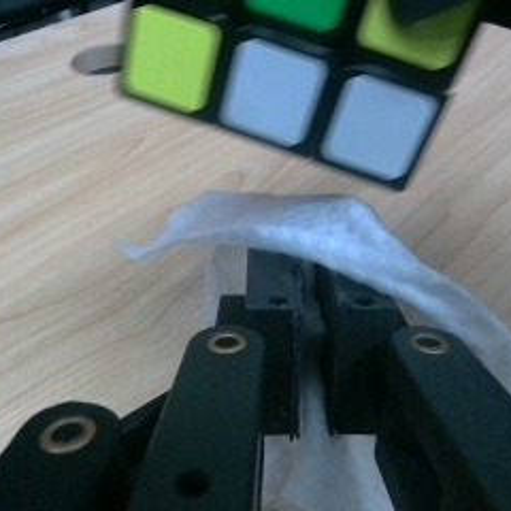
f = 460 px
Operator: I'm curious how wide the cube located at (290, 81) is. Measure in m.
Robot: 0.015 m
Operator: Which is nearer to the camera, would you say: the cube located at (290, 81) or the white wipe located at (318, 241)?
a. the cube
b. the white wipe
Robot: a
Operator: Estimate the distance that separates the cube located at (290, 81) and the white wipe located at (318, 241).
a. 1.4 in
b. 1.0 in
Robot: a
